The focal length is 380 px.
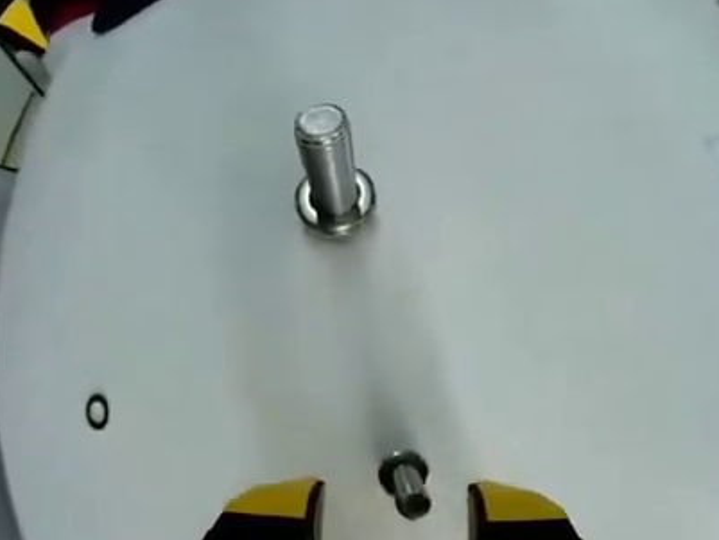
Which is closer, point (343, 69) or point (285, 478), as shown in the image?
point (285, 478)

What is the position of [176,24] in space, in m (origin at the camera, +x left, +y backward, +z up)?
(0.176, -0.280, 0.243)

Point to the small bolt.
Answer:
(406, 479)

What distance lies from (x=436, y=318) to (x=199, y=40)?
293 mm

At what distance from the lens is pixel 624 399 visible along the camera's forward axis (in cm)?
14.3

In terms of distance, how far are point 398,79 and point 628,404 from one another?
22.5 centimetres

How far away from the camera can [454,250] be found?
17.5 centimetres

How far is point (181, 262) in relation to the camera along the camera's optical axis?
182 mm

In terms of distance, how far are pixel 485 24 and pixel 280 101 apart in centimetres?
17.5

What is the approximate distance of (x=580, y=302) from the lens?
162 millimetres

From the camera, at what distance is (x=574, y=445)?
5.41 inches

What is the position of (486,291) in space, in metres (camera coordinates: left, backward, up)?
(-0.058, -0.167, -0.009)

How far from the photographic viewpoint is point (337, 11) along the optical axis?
258 mm

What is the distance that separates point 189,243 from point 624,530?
0.873ft

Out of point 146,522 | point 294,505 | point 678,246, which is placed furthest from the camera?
point 678,246

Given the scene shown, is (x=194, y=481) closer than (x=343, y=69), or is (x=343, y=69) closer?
(x=194, y=481)

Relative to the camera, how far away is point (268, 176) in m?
0.197

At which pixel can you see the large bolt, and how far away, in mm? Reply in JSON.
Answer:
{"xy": [332, 171], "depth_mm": 136}

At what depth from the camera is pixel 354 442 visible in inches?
5.74
